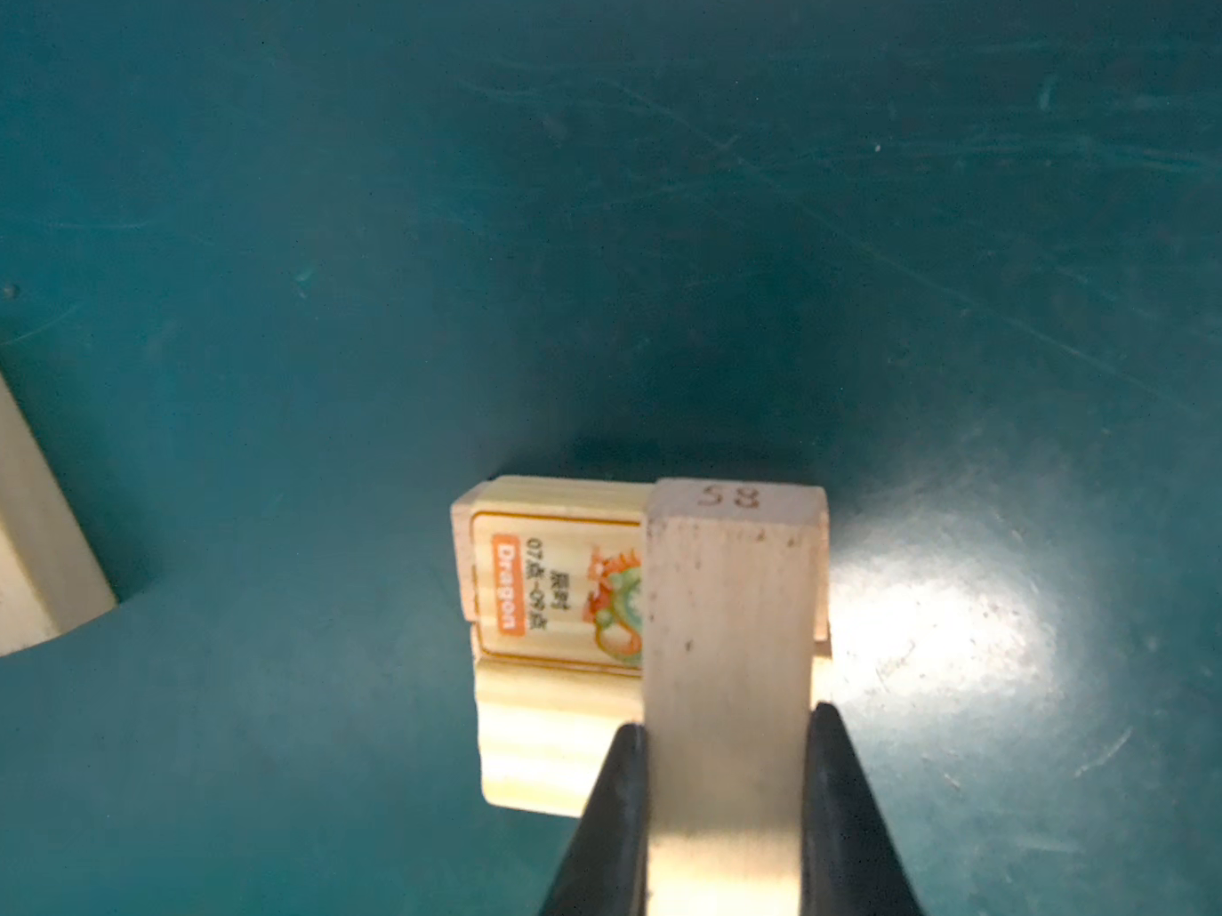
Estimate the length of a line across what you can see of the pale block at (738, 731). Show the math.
Actual size ≈ 2.3 cm
Edge pixels: (646, 726), (806, 735)
Size in the image = √((806 - 646)² + (735 - 726)²) = 160 px
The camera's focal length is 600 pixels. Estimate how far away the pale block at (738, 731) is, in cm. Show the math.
Distance = focal length × actual size / size in the image = 600 × 2.3 / 160 = 8.6 cm
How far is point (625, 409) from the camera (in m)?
0.126
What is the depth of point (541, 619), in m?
0.106
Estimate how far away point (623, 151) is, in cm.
11.6
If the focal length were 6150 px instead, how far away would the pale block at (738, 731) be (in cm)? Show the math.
Distance = focal length × actual size / size in the image = 6150 × 2.3 / 160 = 88.4 cm
